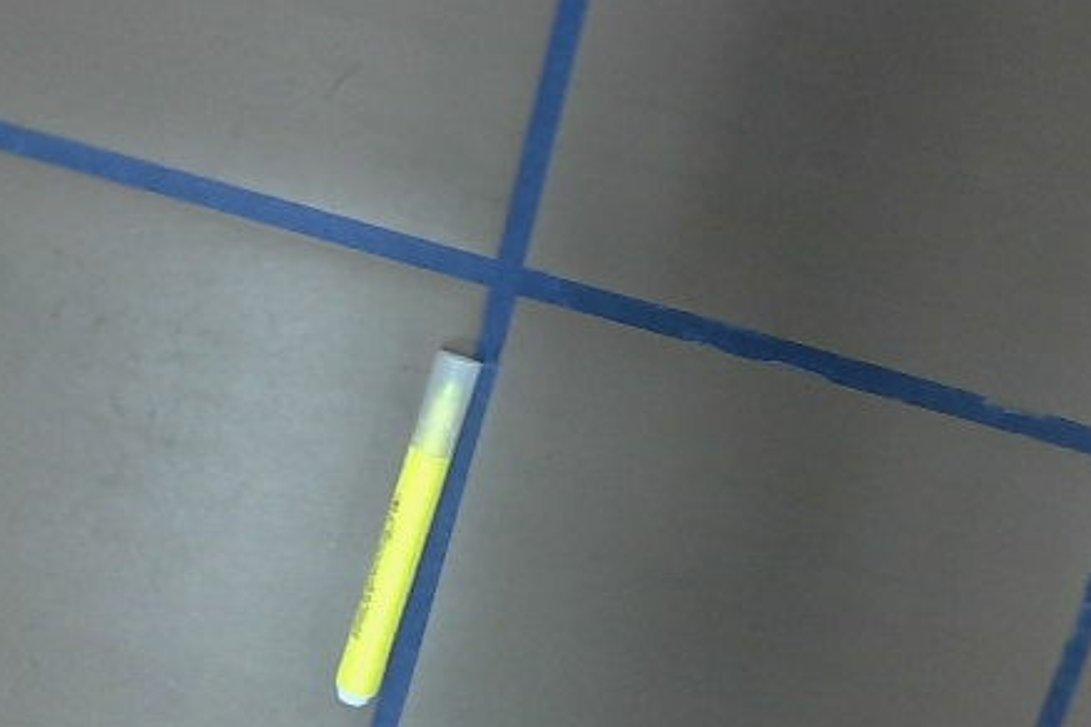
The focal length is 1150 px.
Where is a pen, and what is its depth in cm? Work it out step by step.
Pixel: (449, 384)
Opposite edges: (351, 705), (459, 358)
Apparent size = √((459 − 351)² + (705 − 358)²) = 363 px
Physical size ≈ 13.3 cm
Depth = focal length × physical size ÷ apparent size = 1150 × 13.3 ÷ 363 = 42.1 cm
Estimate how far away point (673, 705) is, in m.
0.433
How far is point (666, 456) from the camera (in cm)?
41.6
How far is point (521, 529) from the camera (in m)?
0.420
